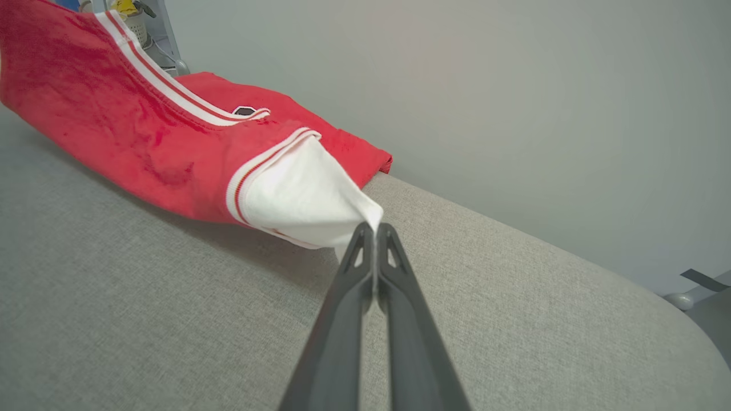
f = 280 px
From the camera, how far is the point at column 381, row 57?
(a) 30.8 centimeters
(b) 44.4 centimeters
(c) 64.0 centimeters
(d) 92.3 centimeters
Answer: (b)
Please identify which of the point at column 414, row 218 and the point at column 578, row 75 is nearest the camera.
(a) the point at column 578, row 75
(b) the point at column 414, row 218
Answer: (b)
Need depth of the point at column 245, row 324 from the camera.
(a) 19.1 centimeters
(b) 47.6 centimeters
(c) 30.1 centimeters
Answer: (a)
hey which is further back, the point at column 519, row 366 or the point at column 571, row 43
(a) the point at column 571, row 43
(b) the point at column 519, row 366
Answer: (a)
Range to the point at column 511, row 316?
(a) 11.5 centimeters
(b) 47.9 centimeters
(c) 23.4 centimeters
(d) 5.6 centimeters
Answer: (c)
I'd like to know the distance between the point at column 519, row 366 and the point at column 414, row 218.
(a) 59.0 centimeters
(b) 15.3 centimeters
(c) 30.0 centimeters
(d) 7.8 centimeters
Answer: (b)
